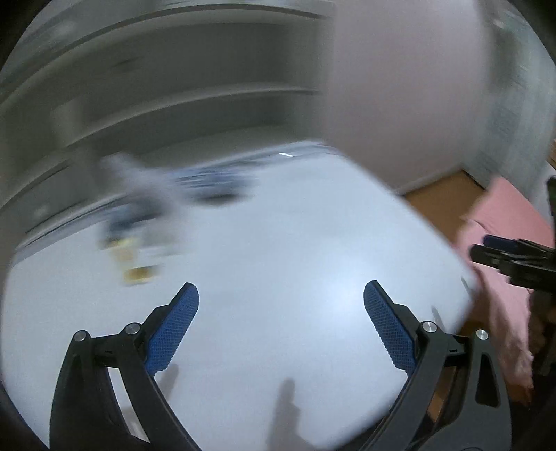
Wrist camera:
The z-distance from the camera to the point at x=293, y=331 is 17.4 centimetres.
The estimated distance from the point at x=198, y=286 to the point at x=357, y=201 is 24.9 centimetres.
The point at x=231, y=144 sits 42.7 centimetres from the camera.
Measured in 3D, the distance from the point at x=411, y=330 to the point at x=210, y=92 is 41.1 centimetres.
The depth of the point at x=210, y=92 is 31.4 centimetres.
